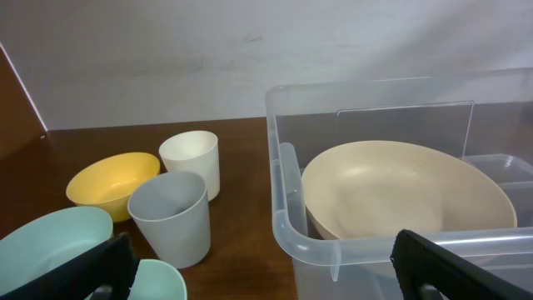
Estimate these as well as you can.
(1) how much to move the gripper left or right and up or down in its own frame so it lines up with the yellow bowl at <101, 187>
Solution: Aligning the claw with the yellow bowl at <101, 187> in the gripper's own frame takes 24.7 cm to the left and 15.2 cm down.
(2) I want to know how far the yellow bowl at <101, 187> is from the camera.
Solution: The yellow bowl appears at a camera distance of 39.8 cm.
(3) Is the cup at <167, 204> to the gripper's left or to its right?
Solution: To grasp the cup at <167, 204>, the jaws have to slide left.
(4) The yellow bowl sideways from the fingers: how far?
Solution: Laterally, the yellow bowl lies away from the gripper tips by 24.7 cm to the left.
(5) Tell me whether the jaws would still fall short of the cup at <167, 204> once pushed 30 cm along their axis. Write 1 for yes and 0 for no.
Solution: 0
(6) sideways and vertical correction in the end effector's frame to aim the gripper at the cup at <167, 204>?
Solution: Aligning the claw with the cup at <167, 204> in the gripper's own frame takes 11.0 cm to the left and 11.3 cm down.
